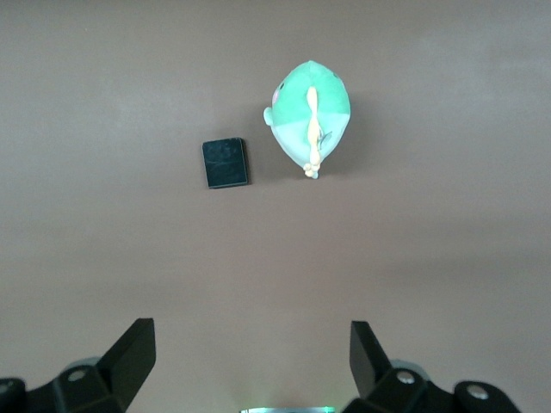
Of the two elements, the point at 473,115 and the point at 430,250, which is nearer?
the point at 473,115

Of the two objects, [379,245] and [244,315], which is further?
[244,315]

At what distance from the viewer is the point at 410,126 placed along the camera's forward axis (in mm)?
570

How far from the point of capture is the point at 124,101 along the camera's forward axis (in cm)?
59.7

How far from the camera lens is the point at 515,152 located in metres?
0.565

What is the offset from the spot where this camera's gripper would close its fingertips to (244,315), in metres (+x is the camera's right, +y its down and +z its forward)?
(-0.053, 0.151, 0.488)

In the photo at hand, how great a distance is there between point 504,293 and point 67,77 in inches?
35.01

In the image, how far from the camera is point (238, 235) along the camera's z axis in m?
0.625

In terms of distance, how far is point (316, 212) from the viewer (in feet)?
1.993

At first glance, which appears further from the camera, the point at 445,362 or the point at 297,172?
the point at 445,362

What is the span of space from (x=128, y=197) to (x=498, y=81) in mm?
681

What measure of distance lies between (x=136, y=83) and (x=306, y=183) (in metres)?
0.351

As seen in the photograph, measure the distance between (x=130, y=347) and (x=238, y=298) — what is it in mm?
536

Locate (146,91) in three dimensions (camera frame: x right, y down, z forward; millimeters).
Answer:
(-233, -207, 591)

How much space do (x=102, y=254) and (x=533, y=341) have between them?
33.09 inches

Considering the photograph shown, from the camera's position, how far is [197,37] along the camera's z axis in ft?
1.868

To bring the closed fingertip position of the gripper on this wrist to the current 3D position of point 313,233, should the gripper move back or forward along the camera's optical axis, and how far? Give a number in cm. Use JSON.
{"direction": "forward", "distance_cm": 45.1}

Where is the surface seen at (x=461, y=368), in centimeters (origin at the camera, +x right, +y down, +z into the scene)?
(35.5, 31.2, 63.9)

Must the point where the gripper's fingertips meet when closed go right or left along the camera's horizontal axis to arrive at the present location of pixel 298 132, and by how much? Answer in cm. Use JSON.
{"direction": "right", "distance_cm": 3.7}

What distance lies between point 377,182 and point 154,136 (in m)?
0.410

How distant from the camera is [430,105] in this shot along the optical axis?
0.562m

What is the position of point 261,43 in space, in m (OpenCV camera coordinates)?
(-0.028, -0.280, 0.564)

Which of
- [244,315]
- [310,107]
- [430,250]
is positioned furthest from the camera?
[244,315]

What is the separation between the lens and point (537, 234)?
586 mm

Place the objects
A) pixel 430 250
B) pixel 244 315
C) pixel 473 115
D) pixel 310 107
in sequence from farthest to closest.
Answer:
1. pixel 244 315
2. pixel 430 250
3. pixel 473 115
4. pixel 310 107

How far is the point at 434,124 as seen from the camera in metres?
0.567

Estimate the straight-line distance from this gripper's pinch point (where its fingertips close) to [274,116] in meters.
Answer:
0.335
